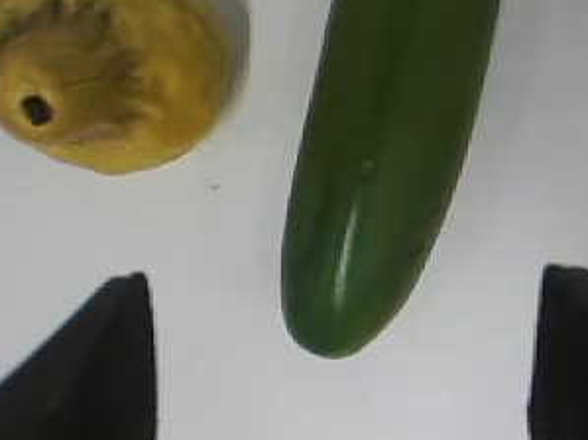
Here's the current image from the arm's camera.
* **farther of the cucumber seen at x=398, y=50 and the spot at x=52, y=262:** The spot at x=52, y=262.
* **estimated 3D distance, the spot at x=26, y=350 to the spot at x=522, y=160:** 6.9 inches.
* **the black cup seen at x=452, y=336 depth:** Black cup not found.
